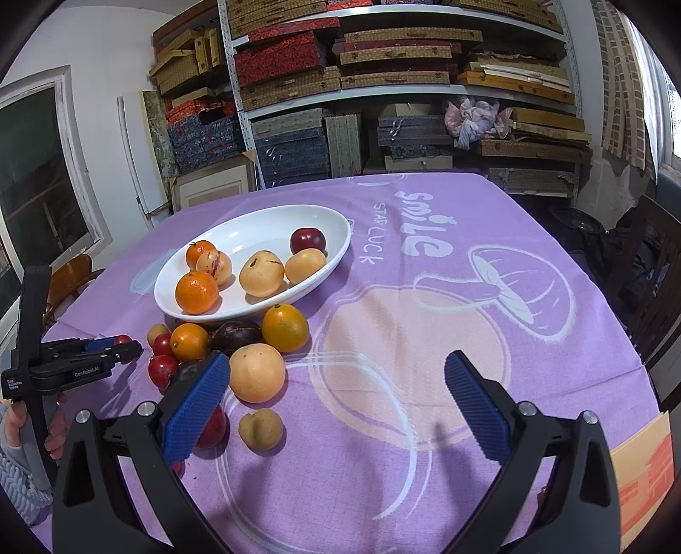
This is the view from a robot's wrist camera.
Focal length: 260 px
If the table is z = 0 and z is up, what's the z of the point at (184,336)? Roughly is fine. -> It's 3cm up.
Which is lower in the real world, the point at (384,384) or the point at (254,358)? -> The point at (384,384) is lower.
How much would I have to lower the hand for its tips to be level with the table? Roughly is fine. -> The tips are 6cm up.
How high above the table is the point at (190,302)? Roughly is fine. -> It's 3cm up.
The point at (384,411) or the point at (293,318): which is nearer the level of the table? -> It's the point at (384,411).
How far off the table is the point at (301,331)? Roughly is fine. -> It's 2cm up.
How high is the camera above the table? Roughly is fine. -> It's 16cm up.
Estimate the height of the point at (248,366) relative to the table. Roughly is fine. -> Its height is 3cm.
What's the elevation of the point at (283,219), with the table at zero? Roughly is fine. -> Its height is 2cm.
